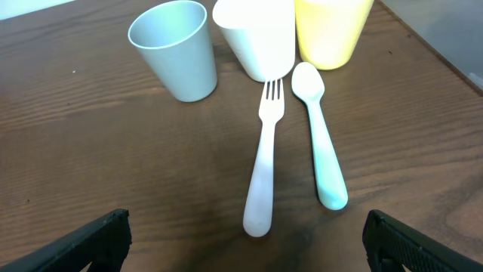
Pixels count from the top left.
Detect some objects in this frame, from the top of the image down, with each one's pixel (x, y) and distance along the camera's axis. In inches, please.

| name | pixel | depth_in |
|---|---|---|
| yellow cup | [328, 31] | 9.0 |
| white cup | [260, 34] | 8.5 |
| light blue cup | [173, 38] | 10.8 |
| light blue spoon | [307, 84] | 10.1 |
| white fork | [258, 210] | 7.5 |

